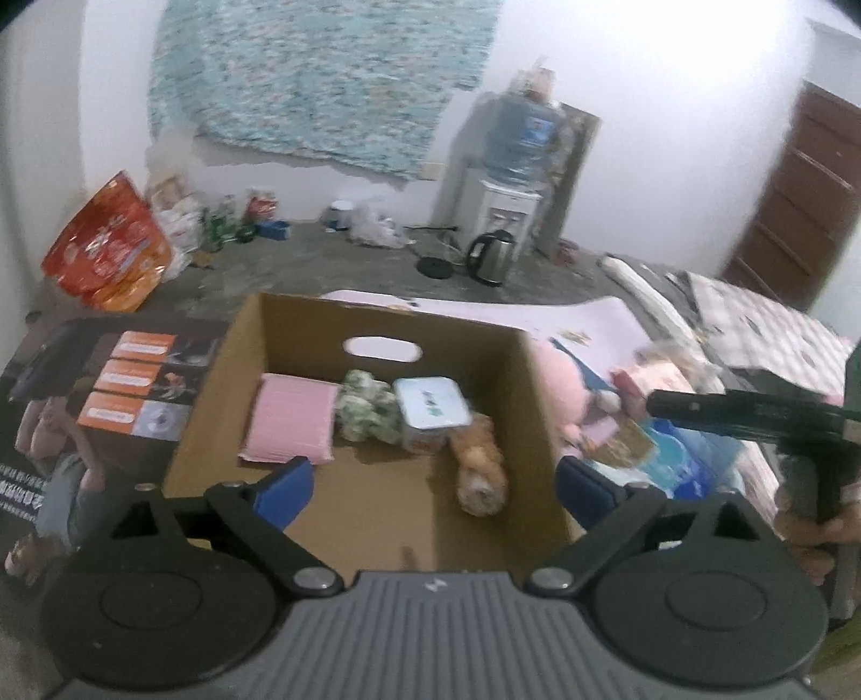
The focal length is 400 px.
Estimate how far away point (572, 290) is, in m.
1.807
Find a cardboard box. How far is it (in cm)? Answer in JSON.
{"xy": [383, 506], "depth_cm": 36.4}
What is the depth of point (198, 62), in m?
1.008
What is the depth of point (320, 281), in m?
1.411
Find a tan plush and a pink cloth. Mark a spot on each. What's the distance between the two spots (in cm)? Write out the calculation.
Tan plush: at (482, 482), depth ~ 36.0 cm
Pink cloth: at (294, 409), depth ~ 38.6 cm
Offset in the image plane ~ 19.6 cm
Depth offset = 38.6 - 36.0 = 2.6 cm
Total distance = sqrt(offset in the image plane**2 + depth offset**2) = sqrt(19.6**2 + 2.6**2) = 19.8 cm
